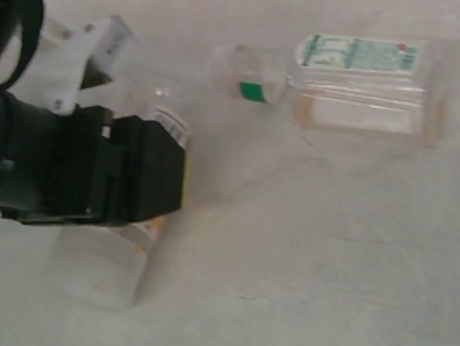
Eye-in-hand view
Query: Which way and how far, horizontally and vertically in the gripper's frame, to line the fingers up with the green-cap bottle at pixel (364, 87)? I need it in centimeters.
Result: It's 8.2 cm right and 6.4 cm down in the gripper's frame.
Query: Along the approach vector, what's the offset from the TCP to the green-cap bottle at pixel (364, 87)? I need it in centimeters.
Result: 23.5 cm in the pointing direction.
